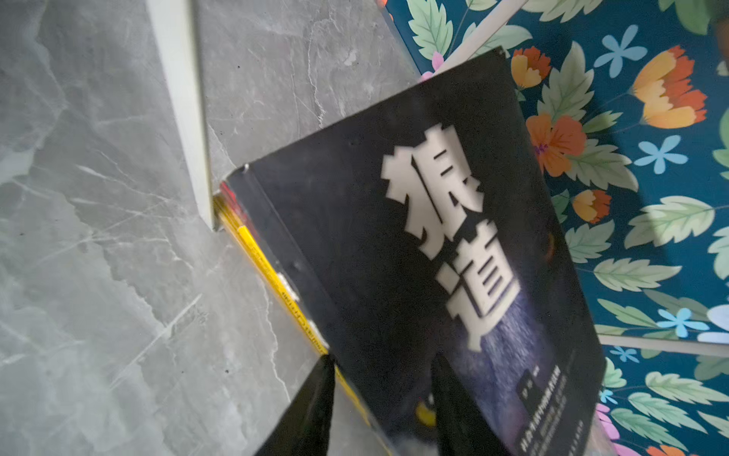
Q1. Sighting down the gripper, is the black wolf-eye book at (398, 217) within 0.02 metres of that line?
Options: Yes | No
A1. No

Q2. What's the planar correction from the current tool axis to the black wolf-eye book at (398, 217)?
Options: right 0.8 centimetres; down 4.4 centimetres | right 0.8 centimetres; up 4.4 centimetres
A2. right 0.8 centimetres; up 4.4 centimetres

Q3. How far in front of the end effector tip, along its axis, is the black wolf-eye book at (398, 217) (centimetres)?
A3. 2.7 centimetres

